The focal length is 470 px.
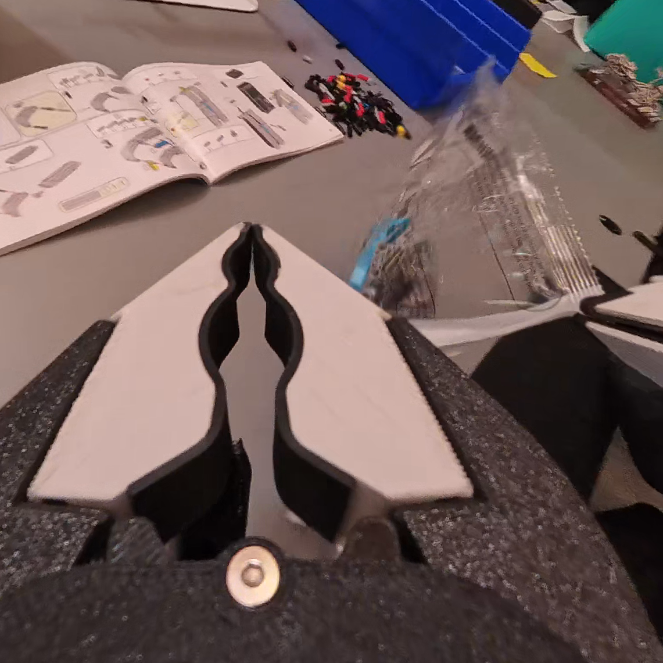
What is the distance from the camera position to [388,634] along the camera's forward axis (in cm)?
5.3

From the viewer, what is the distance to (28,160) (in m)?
0.264

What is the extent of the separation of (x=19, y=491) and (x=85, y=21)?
0.475 m

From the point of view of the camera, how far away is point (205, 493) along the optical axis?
0.074 m

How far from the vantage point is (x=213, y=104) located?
380mm

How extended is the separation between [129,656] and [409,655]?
0.089 ft

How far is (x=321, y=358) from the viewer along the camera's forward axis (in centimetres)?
8.8

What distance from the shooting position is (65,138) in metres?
0.280

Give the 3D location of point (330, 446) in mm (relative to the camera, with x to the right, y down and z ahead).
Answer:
(-1, 17, 74)

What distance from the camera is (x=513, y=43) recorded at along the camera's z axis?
661 mm

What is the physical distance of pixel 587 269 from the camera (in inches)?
7.32

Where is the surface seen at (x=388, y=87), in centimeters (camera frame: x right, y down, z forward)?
(7.0, -32.0, 59.0)

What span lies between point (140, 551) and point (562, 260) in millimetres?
174

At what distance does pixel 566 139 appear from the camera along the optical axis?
31.28 inches

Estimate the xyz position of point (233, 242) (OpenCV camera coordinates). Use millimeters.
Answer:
(-26, -24, 117)
